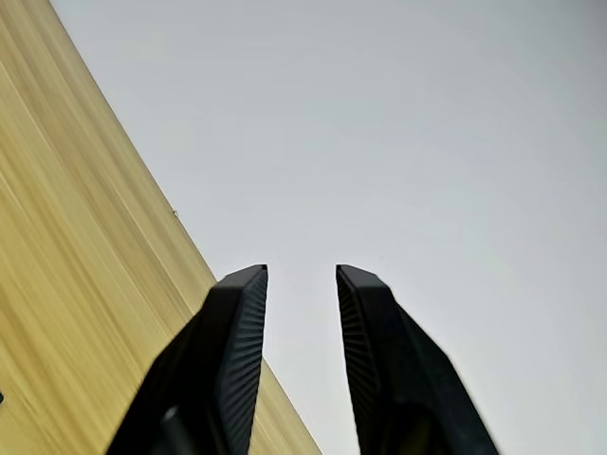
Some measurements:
Operator: How far does the point at (73, 390) lie from the point of view of this shot? (Unit: centimeters)
Robot: 26.5 centimeters
Operator: Please tell me the depth of the point at (170, 357) as seen from the camera. (Unit: centimeters)
Robot: 6.3 centimeters
Operator: How far does the camera sit from the point at (161, 369)? (Unit: centimeters)
Robot: 6.1 centimeters
Operator: depth of the point at (82, 329)
(Unit: centimeters)
Robot: 31.2 centimeters
Operator: In this image, is the point at (70, 380) over 40 centimeters away from the camera?
Robot: no
